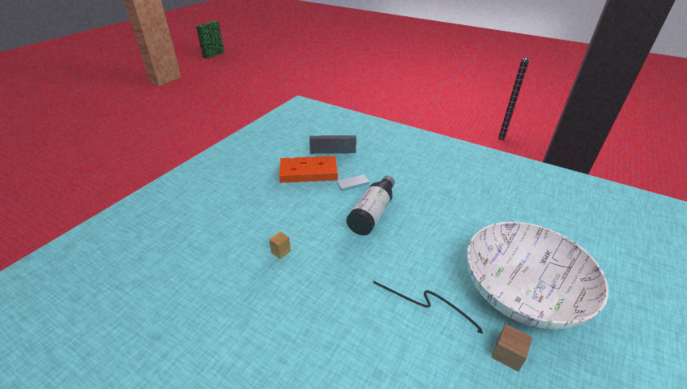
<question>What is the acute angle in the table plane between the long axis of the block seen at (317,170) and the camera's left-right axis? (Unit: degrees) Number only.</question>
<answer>5</answer>
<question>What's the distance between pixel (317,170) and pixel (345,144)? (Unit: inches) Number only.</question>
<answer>5.1</answer>
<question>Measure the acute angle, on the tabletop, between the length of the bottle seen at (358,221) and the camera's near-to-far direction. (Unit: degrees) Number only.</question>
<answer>26</answer>
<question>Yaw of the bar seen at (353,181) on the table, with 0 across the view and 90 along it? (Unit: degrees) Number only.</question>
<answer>23</answer>
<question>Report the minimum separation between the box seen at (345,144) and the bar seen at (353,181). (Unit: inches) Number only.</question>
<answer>4.3</answer>
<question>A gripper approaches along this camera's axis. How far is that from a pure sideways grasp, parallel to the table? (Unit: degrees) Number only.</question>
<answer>38</answer>
